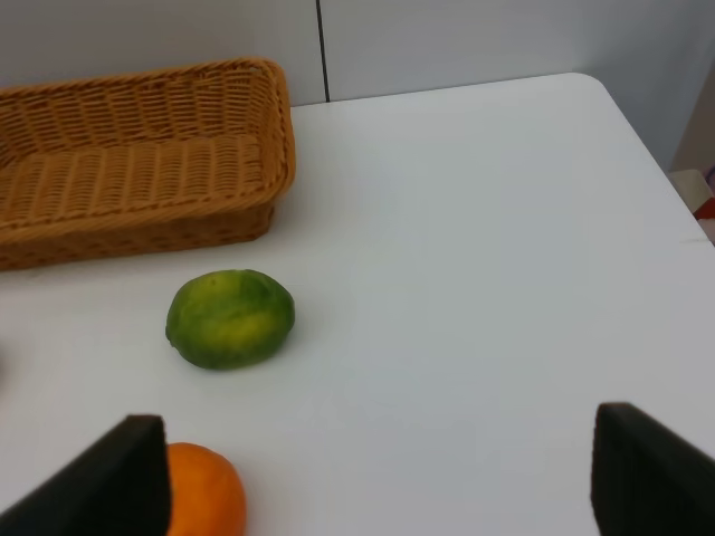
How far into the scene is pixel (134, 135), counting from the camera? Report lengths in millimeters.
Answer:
615 mm.
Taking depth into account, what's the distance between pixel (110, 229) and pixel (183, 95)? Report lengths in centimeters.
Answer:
16.9 cm.
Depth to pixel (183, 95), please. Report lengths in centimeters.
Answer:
59.2 cm.
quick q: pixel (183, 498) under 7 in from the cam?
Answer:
No.
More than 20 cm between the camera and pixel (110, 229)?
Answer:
Yes.
